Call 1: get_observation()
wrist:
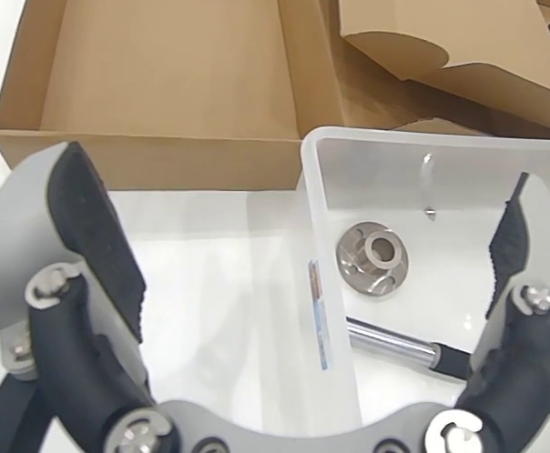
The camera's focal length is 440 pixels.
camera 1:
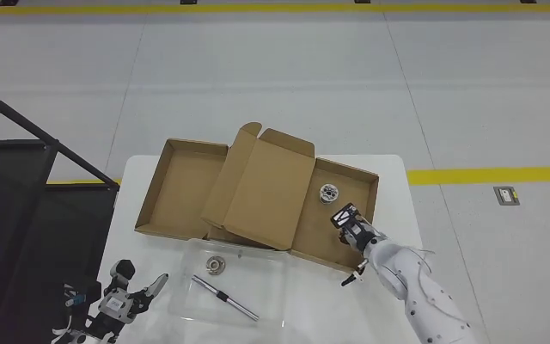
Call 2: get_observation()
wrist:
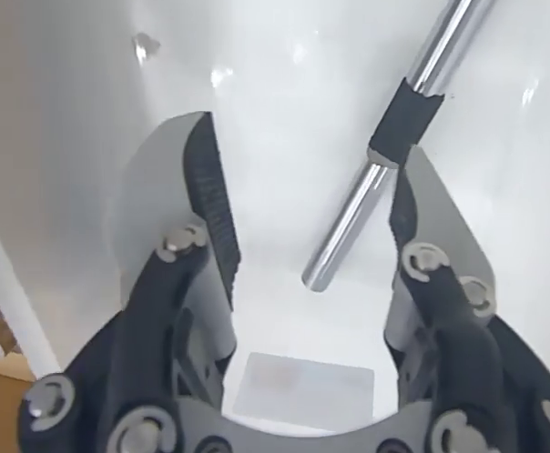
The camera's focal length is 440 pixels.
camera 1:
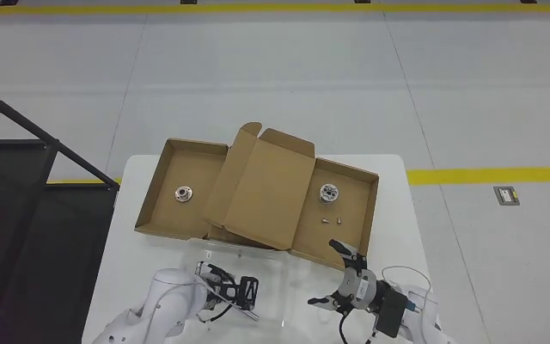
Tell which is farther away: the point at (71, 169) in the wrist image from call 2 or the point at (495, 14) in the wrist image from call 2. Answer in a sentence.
Of the point at (71, 169) in the wrist image from call 2 and the point at (495, 14) in the wrist image from call 2, the more distant from the viewpoint is the point at (71, 169) in the wrist image from call 2.
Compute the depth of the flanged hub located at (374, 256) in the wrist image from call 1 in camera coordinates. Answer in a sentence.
The picture puts the flanged hub located at (374, 256) in the wrist image from call 1 at a depth of 13.4 inches.
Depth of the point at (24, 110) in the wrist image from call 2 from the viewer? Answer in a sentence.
From the lens, the point at (24, 110) in the wrist image from call 2 is about 5.7 inches away.
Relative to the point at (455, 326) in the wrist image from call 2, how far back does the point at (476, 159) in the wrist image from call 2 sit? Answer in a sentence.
The point at (476, 159) in the wrist image from call 2 sits deeper in the scene than the point at (455, 326) in the wrist image from call 2, by 4.2 inches.
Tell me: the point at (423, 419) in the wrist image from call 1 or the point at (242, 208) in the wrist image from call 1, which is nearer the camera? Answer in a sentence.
Comparing the point at (423, 419) in the wrist image from call 1 with the point at (242, 208) in the wrist image from call 1, the nearer to the camera is the point at (423, 419) in the wrist image from call 1.
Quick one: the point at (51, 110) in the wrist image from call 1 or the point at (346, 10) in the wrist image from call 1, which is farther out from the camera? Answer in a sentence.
Checking the point at (346, 10) in the wrist image from call 1 against the point at (51, 110) in the wrist image from call 1, the farther from the camera turns out to be the point at (51, 110) in the wrist image from call 1.
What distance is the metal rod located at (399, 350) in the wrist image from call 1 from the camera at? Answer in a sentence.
The distance between the lens and the metal rod located at (399, 350) in the wrist image from call 1 is 12.3 inches.
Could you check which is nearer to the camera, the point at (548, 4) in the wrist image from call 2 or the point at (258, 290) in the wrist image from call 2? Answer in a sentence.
Depth-wise, of the point at (548, 4) in the wrist image from call 2 and the point at (258, 290) in the wrist image from call 2, the nearer is the point at (548, 4) in the wrist image from call 2.
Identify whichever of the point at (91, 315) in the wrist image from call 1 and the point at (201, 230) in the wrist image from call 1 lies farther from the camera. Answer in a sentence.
Given the point at (91, 315) in the wrist image from call 1 and the point at (201, 230) in the wrist image from call 1, the farther one from the lens is the point at (201, 230) in the wrist image from call 1.
